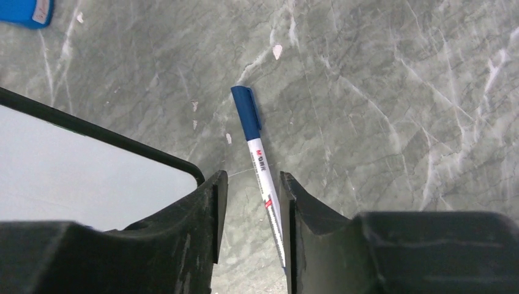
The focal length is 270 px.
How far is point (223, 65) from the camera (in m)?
0.209
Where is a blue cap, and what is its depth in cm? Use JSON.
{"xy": [242, 92], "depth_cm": 19.5}
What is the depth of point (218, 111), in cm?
21.0
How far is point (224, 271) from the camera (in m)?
0.208
